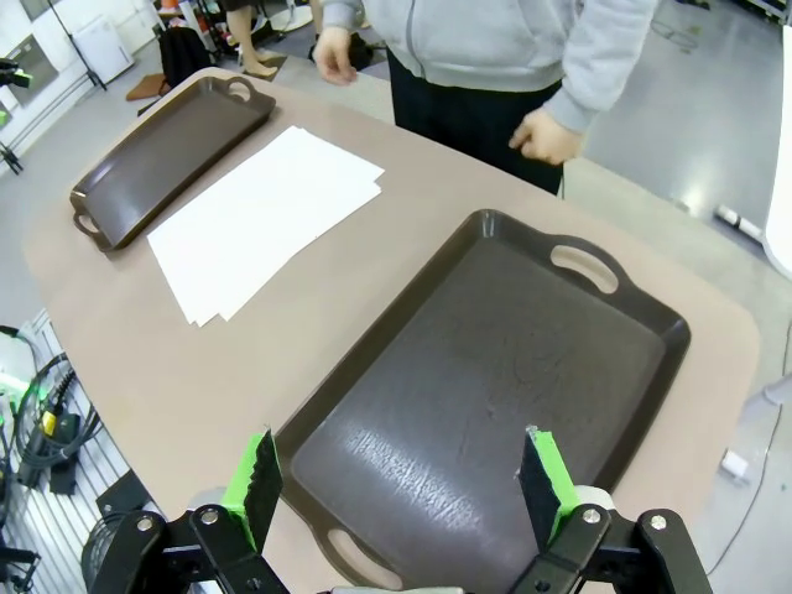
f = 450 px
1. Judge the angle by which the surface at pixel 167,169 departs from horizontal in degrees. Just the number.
1
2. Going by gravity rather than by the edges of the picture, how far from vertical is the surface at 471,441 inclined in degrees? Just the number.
89
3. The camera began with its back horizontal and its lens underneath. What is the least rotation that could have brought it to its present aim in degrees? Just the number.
31
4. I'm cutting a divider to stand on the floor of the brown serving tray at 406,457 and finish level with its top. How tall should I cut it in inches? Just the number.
0.8
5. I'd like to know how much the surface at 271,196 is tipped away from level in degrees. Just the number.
0
